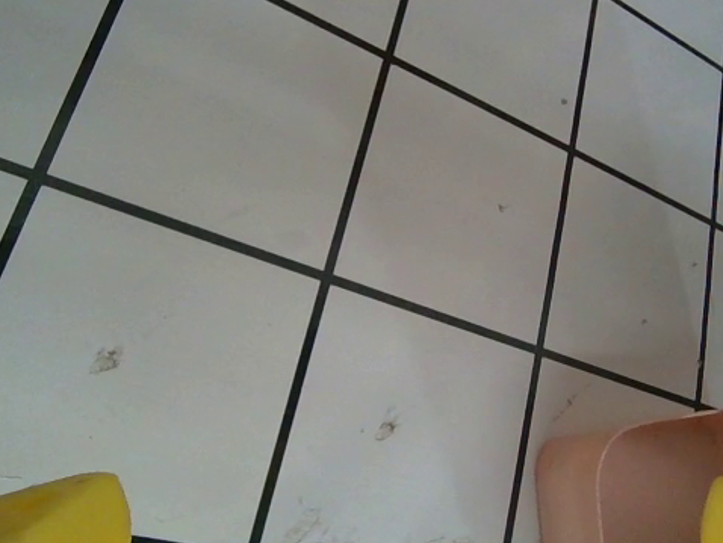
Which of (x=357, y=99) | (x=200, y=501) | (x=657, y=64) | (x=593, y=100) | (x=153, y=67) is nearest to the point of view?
(x=200, y=501)

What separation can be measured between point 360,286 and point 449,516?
9.5 centimetres

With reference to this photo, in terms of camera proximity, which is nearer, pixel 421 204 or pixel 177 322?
pixel 177 322

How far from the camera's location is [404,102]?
25.4 centimetres

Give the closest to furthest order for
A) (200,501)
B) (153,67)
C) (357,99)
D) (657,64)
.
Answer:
(200,501) < (153,67) < (357,99) < (657,64)

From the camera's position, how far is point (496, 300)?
252 millimetres

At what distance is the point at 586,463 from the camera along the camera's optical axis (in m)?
0.21

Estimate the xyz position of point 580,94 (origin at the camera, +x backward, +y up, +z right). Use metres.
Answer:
(-0.292, 0.088, 0.109)

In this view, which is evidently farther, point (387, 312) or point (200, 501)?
point (387, 312)

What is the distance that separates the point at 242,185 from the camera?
0.22 m

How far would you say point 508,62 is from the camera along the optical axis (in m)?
0.28

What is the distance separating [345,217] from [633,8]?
216 millimetres

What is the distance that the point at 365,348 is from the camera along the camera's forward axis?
0.743 ft

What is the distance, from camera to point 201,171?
217 millimetres

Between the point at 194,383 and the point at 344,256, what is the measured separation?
71mm

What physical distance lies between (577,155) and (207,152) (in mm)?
173

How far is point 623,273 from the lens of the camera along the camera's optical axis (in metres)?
0.28

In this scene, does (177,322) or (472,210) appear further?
(472,210)

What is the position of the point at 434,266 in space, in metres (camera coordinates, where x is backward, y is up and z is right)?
(-0.244, 0.002, 0.030)

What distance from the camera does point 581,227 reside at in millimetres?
277

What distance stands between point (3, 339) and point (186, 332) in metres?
0.05

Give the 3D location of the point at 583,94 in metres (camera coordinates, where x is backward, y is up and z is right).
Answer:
(-0.293, 0.089, 0.111)

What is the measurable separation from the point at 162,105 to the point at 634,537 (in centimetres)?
26.2
